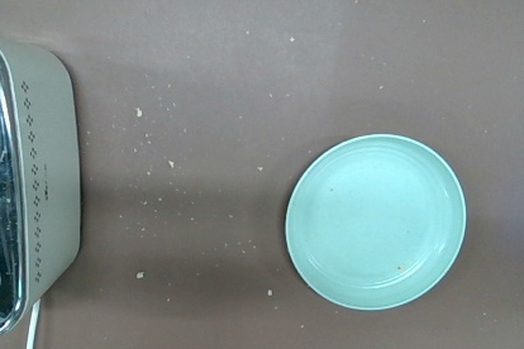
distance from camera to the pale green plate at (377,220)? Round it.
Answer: 0.55 m
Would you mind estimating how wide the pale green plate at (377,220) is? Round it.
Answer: 0.20 m
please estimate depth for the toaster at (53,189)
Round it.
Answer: 0.44 m
